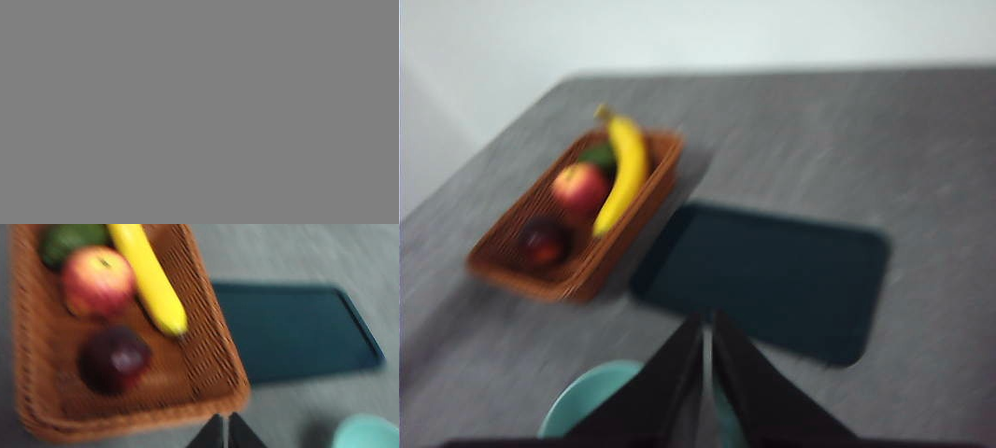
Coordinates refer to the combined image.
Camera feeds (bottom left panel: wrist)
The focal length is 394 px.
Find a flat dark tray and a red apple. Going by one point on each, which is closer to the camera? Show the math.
Flat dark tray: at (294, 330), depth ≈ 54.7 cm
Red apple: at (97, 280), depth ≈ 37.4 cm
Compare the depths: 37.4 < 54.7
Answer: red apple
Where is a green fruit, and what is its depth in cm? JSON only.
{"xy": [72, 235], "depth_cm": 41.2}
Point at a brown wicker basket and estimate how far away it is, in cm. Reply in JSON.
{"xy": [42, 412], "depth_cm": 29.3}
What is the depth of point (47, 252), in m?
0.409
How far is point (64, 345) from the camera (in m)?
0.391
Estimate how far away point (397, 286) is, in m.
0.737
